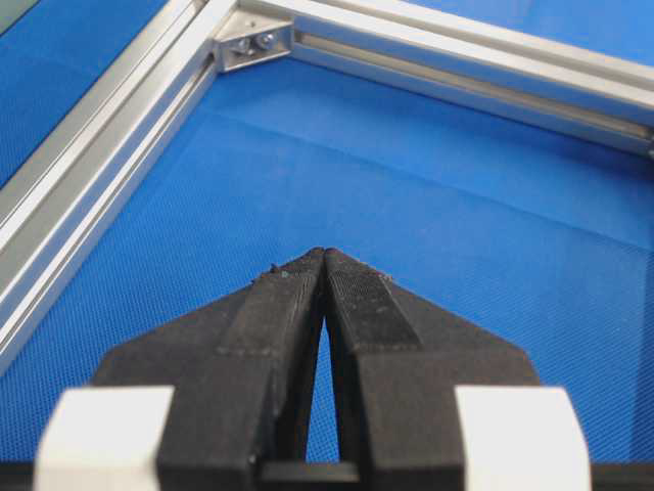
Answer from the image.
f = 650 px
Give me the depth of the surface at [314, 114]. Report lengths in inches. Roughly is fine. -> 12 in
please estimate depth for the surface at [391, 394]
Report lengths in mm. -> 70 mm
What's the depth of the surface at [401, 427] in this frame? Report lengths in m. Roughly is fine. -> 0.07 m
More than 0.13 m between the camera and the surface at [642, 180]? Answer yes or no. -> Yes
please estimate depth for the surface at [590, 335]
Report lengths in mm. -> 242 mm
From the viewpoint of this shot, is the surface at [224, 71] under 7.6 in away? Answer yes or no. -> No
